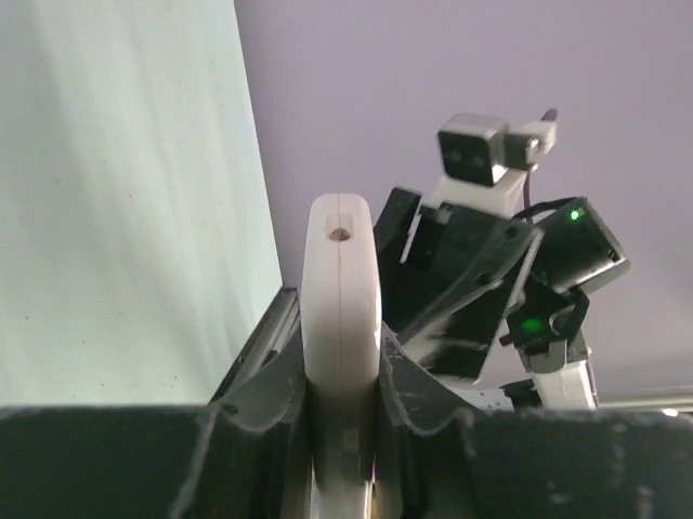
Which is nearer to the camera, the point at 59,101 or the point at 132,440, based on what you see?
the point at 132,440

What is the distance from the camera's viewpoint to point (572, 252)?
0.30 metres

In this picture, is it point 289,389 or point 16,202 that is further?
point 16,202

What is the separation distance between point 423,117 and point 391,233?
479 millimetres

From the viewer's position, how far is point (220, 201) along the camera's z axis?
0.49m

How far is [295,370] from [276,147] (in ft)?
2.25

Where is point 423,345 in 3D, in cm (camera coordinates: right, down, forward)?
(4.1, 4.6, 23.4)

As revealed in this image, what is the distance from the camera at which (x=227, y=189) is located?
518 millimetres

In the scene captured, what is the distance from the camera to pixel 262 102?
71.4 cm

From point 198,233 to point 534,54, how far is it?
1.889 ft

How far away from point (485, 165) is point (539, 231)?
56 mm

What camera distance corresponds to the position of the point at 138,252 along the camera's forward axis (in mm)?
319

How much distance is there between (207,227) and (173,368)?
0.518ft

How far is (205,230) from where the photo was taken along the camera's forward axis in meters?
0.44

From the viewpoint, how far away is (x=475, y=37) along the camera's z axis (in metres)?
0.66

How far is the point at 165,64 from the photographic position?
38.6 cm

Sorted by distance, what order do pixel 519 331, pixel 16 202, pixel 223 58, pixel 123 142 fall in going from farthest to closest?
pixel 223 58 → pixel 519 331 → pixel 123 142 → pixel 16 202

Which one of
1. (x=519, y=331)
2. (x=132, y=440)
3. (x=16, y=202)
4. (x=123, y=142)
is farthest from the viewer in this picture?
(x=519, y=331)

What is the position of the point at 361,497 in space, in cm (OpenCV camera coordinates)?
(0.3, 6.2, 11.0)

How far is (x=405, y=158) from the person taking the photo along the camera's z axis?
0.73 metres

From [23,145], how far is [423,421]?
25.6 centimetres

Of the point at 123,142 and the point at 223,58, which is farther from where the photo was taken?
the point at 223,58

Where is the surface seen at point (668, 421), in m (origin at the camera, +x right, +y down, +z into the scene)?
(0.027, 0.013, 0.035)
